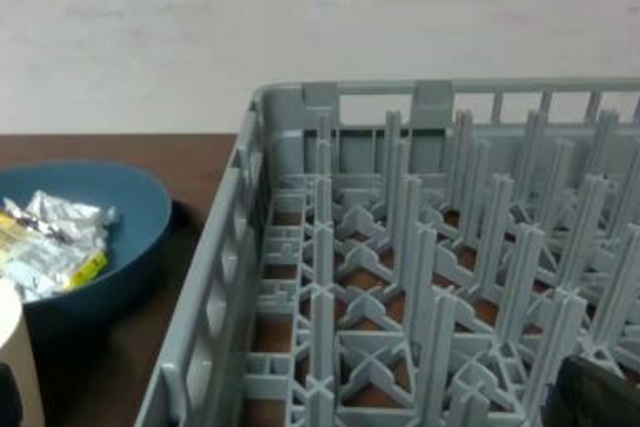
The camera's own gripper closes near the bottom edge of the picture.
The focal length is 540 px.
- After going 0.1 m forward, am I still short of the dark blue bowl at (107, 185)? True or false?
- true
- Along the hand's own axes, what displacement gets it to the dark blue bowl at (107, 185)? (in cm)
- It's 13.6 cm left, 9.0 cm down and 33.0 cm forward in the gripper's frame.
